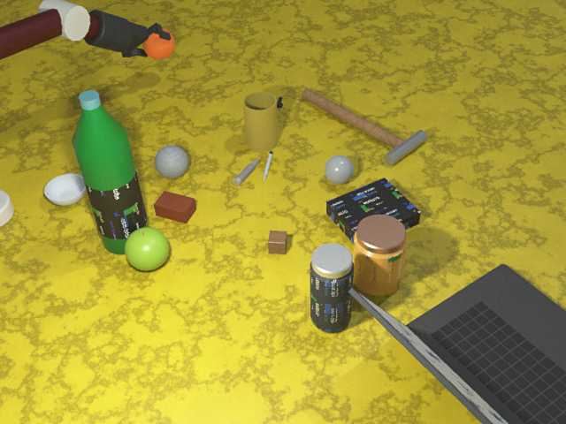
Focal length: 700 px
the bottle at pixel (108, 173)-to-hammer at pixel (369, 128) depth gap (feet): 1
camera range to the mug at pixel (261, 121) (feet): 5
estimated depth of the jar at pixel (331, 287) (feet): 3
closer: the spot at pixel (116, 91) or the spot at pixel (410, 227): spot at pixel (410, 227)
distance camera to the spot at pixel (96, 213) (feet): 4
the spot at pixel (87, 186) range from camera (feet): 4
